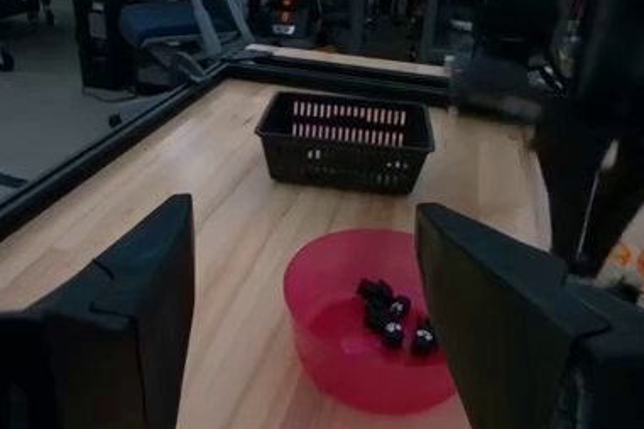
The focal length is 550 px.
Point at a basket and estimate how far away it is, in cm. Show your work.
Pixel: (372, 156)
Opposite edges: (258, 135), (432, 151)
Size in pixels = √((432 − 258)² + (151 − 135)²) = 175 px
True size ≈ 15.2 cm
Distance = focal length × true size / size in pixels = 550 × 15.2 / 175 = 47.8 cm
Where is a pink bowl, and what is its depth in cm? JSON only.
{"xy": [387, 382], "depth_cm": 26.9}
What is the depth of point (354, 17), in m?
2.914
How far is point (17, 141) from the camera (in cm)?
233.7
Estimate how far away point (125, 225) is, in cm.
43.7
